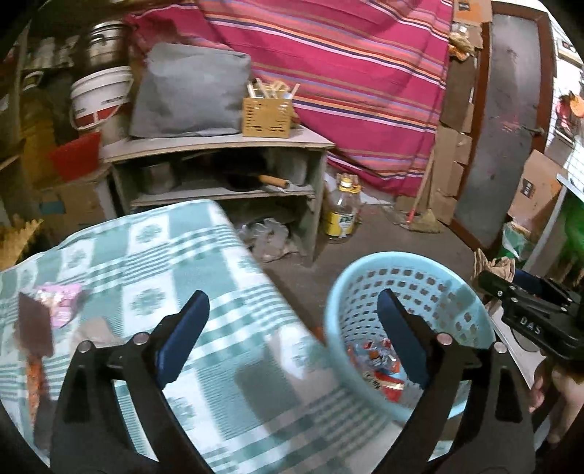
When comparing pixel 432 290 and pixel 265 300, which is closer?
pixel 265 300

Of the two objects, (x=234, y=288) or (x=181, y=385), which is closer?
(x=181, y=385)

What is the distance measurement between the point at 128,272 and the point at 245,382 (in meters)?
0.232

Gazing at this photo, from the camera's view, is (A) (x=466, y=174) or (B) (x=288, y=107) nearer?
(B) (x=288, y=107)

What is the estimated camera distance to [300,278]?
0.951 m

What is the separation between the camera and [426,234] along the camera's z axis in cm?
131.7

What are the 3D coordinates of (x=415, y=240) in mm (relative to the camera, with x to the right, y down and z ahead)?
(770, 48, 1258)

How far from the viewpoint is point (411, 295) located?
0.336 metres

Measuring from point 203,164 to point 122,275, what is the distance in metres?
0.768

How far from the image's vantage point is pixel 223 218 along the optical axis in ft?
1.303

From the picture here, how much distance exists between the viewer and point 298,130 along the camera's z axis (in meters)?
0.826

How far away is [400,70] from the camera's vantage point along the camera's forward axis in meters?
0.876

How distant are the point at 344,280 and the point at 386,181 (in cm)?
125.3

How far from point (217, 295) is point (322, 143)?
597mm

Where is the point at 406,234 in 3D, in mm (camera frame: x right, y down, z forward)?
(727, 12, 1297)

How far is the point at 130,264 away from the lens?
0.904 ft

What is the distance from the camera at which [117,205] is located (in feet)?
2.080

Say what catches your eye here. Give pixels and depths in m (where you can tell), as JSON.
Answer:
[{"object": "broom", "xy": [423, 219], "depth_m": 1.345}, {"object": "brown wrapper", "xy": [34, 328]}, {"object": "checked tablecloth", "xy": [164, 255], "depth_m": 0.300}, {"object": "oil bottle", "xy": [341, 212], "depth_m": 1.080}, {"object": "pink wrapper", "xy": [60, 303]}]
